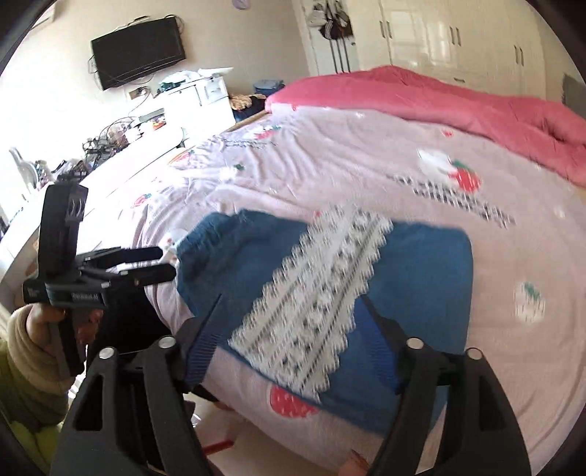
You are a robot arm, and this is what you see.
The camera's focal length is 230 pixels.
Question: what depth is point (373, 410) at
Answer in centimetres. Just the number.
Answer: 13.1

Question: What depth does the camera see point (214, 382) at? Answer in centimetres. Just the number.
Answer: 21.1

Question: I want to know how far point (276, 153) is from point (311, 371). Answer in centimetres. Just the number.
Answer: 48.6

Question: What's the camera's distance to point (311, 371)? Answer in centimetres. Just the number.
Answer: 16.4

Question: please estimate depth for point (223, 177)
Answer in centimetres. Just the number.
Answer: 49.0

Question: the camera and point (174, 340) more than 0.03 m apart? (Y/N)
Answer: Y.

